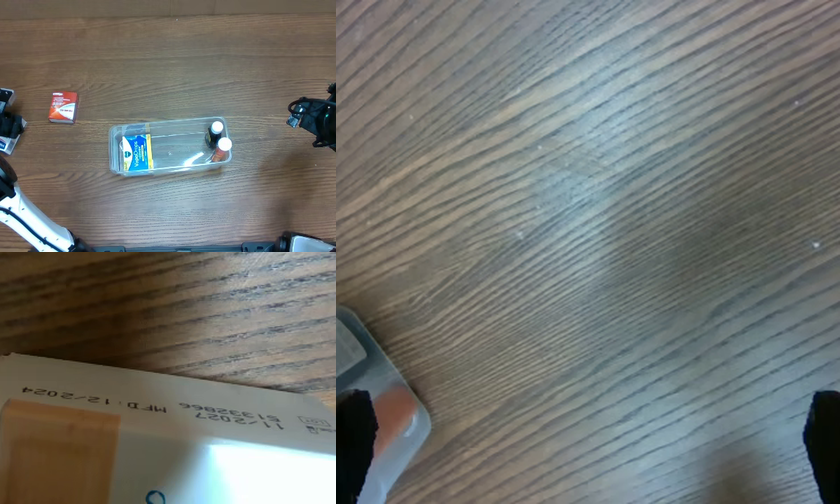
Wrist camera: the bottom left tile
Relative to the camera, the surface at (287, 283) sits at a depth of 3 inches.
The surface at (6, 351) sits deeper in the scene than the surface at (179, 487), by 1 inch.
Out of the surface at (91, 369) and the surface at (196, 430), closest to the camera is the surface at (196, 430).
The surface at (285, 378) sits 4 inches from the camera.
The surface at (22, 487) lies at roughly 2 inches from the camera.
